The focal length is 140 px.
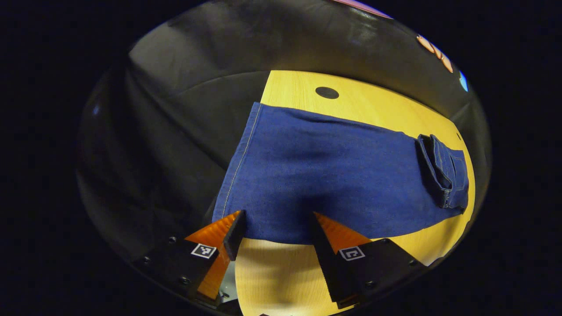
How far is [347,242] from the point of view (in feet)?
0.228

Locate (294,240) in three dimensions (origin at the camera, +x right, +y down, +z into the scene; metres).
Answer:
(0.013, 0.091, 0.120)

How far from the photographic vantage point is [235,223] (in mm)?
100

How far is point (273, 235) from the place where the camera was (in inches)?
5.02

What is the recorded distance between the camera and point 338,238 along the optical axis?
7.6cm

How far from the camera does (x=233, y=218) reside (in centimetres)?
10.9

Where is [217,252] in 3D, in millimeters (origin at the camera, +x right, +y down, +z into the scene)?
(-37, 61, 59)

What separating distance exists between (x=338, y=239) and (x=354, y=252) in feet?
0.068

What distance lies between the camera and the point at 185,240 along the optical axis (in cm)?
6.0

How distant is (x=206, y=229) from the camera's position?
8.4 cm

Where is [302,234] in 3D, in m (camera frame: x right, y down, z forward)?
(0.022, 0.085, 0.124)

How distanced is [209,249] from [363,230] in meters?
0.157

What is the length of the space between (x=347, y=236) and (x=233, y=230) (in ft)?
0.273

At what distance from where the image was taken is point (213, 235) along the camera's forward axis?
0.076 metres

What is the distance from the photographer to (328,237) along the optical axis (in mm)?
81
